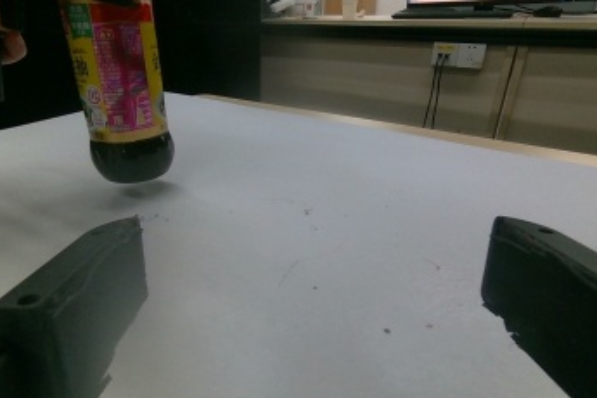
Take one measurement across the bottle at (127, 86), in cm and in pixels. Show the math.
Actual size ≈ 5.9 cm
Edge pixels: (80, 94), (162, 81)
Size in the image = √((162 − 80)² + (94 − 81)²) = 83 px
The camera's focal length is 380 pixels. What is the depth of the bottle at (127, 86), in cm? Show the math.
Depth = focal length × actual size ÷ size in the image = 380 × 5.9 ÷ 83 = 27.0 cm
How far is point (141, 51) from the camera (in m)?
0.266
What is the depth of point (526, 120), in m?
1.298
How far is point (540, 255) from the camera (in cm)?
7.0
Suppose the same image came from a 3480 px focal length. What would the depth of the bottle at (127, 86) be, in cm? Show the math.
Depth = focal length × actual size ÷ size in the image = 3480 × 5.9 ÷ 83 = 247.4 cm
